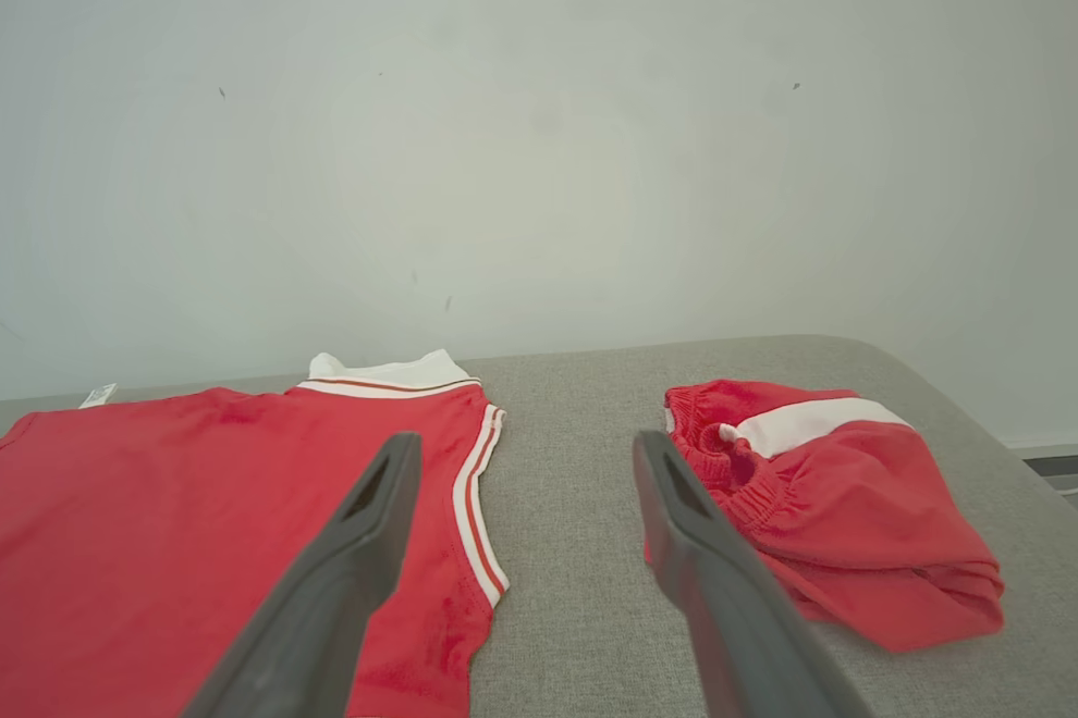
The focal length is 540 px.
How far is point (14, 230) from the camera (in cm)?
57.7
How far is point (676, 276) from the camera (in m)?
0.604
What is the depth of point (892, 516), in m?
0.234
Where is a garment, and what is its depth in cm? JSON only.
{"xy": [813, 466], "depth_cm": 27.4}
